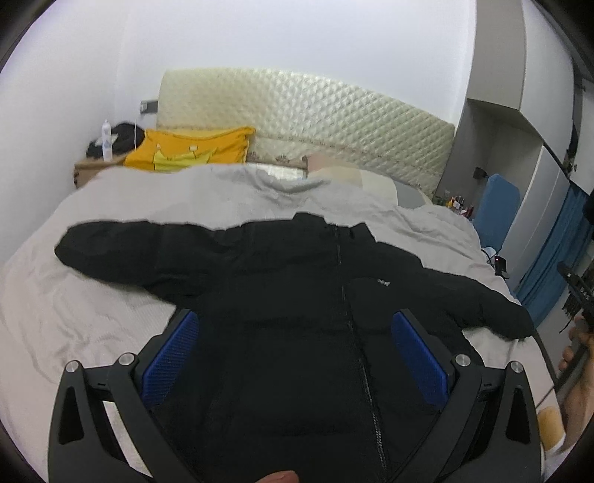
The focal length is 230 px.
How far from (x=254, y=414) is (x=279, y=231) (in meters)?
0.381

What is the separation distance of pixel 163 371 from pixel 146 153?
1.107 m

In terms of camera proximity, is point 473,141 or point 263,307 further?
point 473,141

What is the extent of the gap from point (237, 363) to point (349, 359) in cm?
15.7

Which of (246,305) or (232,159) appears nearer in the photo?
(246,305)

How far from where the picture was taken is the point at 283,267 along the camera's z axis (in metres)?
0.449

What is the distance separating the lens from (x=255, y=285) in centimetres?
39.5

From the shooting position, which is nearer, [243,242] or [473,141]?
[243,242]

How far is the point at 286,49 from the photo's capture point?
858mm

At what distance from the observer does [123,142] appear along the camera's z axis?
0.942 meters

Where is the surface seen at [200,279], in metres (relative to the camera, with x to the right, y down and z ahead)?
(-0.165, 0.060, 0.371)

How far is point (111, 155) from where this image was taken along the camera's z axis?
84.2cm

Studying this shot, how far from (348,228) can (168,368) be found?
558mm

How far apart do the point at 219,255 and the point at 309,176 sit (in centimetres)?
62.1

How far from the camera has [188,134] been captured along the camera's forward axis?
0.976m

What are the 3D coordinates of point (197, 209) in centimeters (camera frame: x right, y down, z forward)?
(-26.3, -9.8, 57.5)

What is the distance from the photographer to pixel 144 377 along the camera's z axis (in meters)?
0.059

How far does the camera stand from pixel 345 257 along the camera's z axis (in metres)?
0.505

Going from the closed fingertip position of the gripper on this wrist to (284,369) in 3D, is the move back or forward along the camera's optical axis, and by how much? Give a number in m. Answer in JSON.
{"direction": "forward", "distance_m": 0.139}

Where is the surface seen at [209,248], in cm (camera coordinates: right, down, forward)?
(-16.8, 0.6, 43.1)

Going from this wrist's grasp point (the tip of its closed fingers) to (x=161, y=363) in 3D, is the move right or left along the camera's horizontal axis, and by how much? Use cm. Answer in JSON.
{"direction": "left", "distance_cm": 5.3}

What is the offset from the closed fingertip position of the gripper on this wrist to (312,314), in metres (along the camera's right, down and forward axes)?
(0.029, 0.077, 0.230)

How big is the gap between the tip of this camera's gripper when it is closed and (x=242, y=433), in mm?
192

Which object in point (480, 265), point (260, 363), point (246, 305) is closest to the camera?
point (260, 363)

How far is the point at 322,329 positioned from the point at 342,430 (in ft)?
0.542

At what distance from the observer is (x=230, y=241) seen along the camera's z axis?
0.474m

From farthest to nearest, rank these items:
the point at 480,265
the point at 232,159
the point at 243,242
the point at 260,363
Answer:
the point at 232,159 → the point at 480,265 → the point at 243,242 → the point at 260,363
